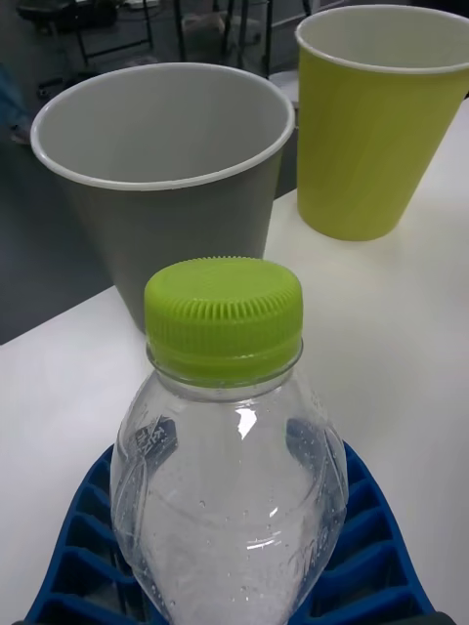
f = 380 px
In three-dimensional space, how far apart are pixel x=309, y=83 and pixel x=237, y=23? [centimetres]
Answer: 291.1 cm
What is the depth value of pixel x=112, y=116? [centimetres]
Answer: 37.6 cm
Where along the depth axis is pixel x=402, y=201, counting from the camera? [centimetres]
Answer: 50.7 cm
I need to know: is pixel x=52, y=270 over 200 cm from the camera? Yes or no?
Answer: no
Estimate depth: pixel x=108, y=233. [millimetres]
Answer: 295 mm
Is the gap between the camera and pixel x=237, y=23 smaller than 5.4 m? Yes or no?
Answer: yes
